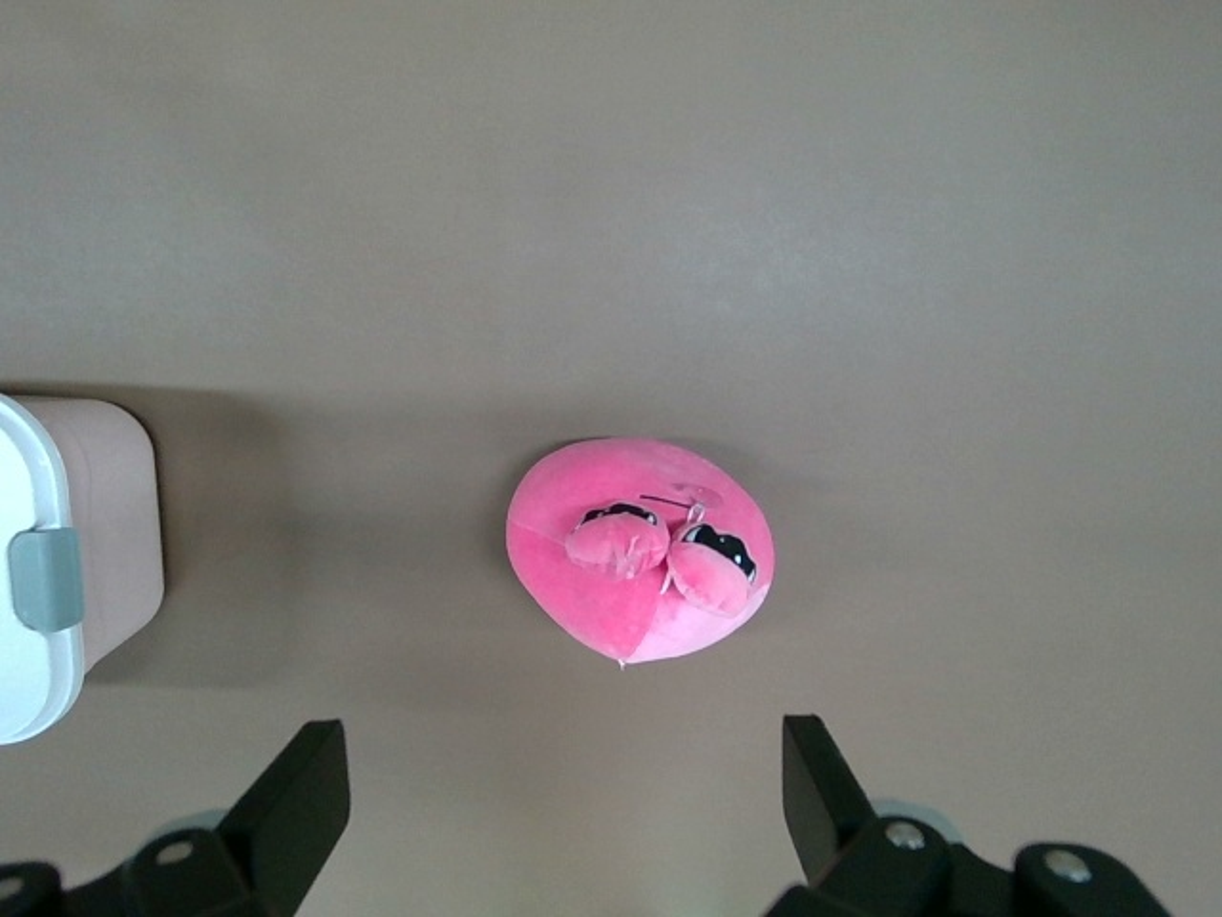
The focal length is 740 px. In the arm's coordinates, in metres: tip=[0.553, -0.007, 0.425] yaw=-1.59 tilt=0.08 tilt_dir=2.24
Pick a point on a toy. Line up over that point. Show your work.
Toy: at (638, 543)
Where the gripper would land: (624, 472)
Offset right in the picture ≈ 0.011 m
Offset up in the picture ≈ -0.028 m
Picture right, in the arm's axes = (cos(yaw), sin(yaw)) = (cos(-1.59), sin(-1.59)) = (-0.019, -1.000)
Picture up, in the arm's axes = (-sin(yaw), cos(yaw)) = (1.000, -0.019)
Move = offset right · picture right + offset up · picture up = 0.011 · (-0.019, -1.000) + (-0.028) · (1.000, -0.019) = (-0.028, -0.010) m
Goal = tip + move = (0.553, -0.007) + (-0.028, -0.010) = (0.525, -0.017) m
Distance to move = √((-0.028)² + (-0.010)²) = 0.030 m
Lined up before the move (within 0.02 m)? 0.030 ≥ 0.02, so no
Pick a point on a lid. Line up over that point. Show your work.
Lid: at (41, 553)
Where the gripper would land: (624, 472)
Offset right in the picture ≈ -0.358 m
Offset up in the picture ≈ -0.041 m
Picture right, in the arm's axes = (cos(yaw), sin(yaw)) = (cos(-1.59), sin(-1.59)) = (-0.019, -1.000)
Picture up, in the arm's axes = (-sin(yaw), cos(yaw)) = (1.000, -0.019)
Move = offset right · picture right + offset up · picture up = -0.358 · (-0.019, -1.000) + (-0.041) · (1.000, -0.019) = (-0.034, 0.359) m
Goal = tip + move = (0.553, -0.007) + (-0.034, 0.359) = (0.519, 0.352) m
Distance to move = √((-0.034)² + 0.359²) = 0.361 m
Lined up before the move (within 0.02 m)? 0.361 ≥ 0.02, so no
